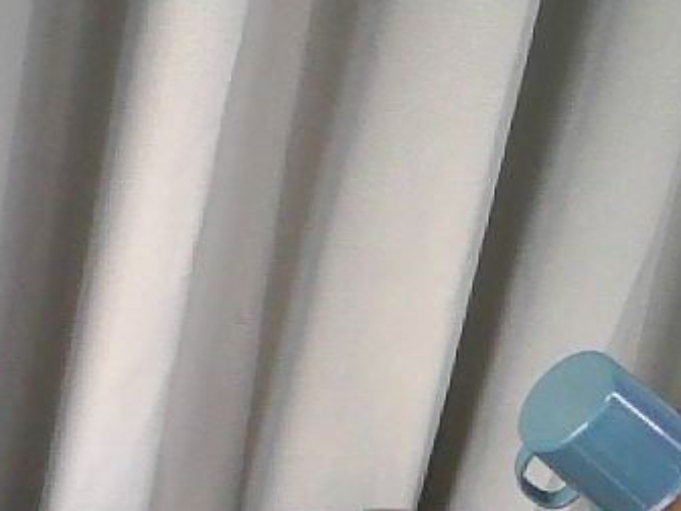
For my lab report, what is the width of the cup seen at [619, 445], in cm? 9 cm.
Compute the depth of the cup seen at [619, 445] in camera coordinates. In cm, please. 49 cm.
